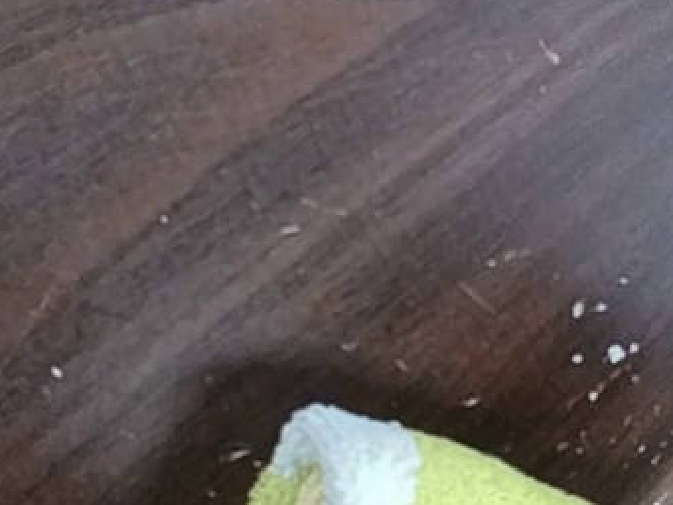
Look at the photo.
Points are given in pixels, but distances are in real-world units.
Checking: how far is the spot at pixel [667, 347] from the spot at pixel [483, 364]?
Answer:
5.7 cm
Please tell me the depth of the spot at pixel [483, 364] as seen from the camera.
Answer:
12.3 cm
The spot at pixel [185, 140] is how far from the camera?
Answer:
10.3 cm
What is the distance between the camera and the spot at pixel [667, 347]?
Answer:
14.7 cm
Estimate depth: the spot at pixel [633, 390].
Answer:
14.1 cm
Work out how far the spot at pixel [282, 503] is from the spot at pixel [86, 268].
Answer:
4.4 cm
